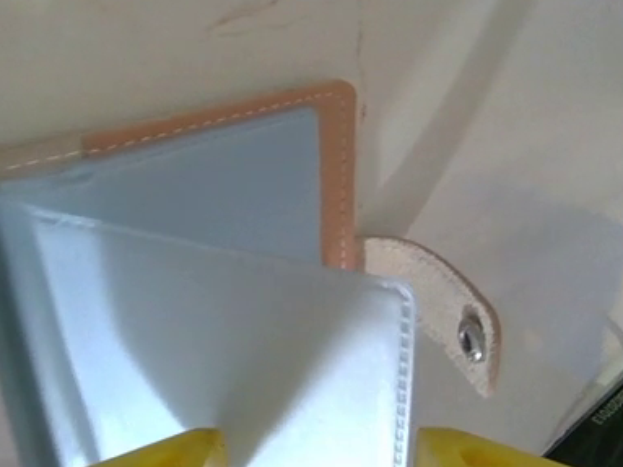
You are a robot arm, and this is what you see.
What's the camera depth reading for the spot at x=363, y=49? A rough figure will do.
About 0.14 m.
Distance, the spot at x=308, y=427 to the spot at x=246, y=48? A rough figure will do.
About 0.07 m.
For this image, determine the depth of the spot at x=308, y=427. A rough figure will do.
About 0.09 m.
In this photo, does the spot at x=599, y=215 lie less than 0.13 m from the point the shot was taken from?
No.
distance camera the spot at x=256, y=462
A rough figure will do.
About 0.10 m.
